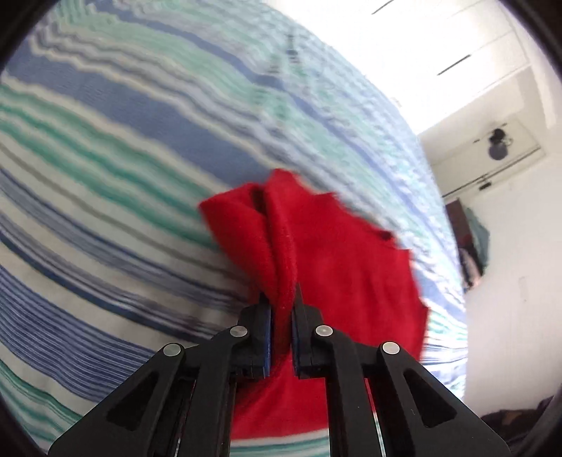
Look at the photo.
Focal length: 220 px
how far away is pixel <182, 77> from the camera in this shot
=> 17.9 cm.
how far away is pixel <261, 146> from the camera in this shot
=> 21.5 cm.
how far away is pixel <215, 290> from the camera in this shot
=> 13.9 cm.
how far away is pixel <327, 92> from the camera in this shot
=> 40.8 cm.
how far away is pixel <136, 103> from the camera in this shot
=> 13.9 cm.
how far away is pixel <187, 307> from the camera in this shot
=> 12.4 cm.
